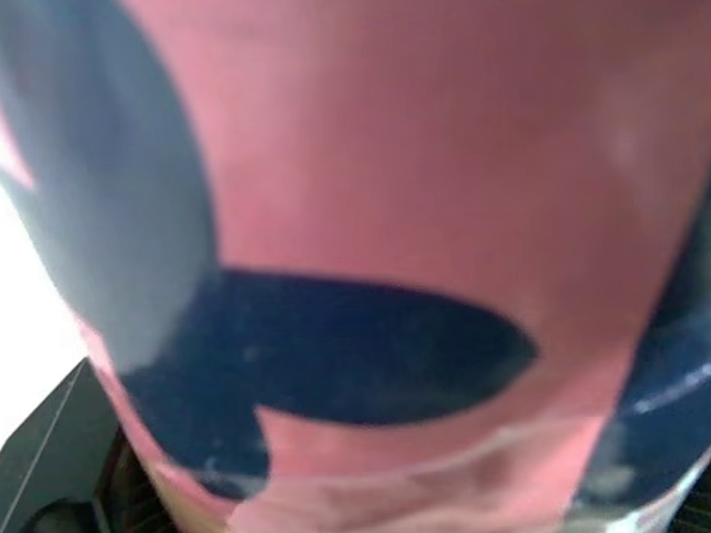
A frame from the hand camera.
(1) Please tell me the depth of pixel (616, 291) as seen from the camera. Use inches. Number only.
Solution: 2.0
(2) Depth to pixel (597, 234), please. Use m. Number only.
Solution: 0.048
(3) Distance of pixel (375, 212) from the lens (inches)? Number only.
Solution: 1.8
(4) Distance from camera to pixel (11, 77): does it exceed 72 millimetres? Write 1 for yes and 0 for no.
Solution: 0
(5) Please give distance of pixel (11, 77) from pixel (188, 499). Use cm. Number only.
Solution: 4.0
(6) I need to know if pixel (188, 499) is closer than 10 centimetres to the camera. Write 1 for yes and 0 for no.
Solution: 1
